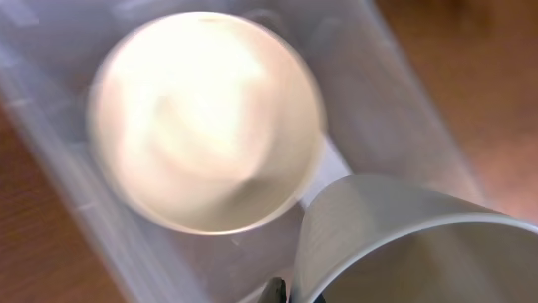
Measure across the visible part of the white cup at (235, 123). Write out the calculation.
Actual span ~ 20.8 cm
Opposite edges: (89, 123), (324, 123)
Span in the image = 324 - 89 = 235 px
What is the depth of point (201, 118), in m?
0.34
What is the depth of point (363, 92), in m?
0.41
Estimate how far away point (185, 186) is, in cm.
32.3
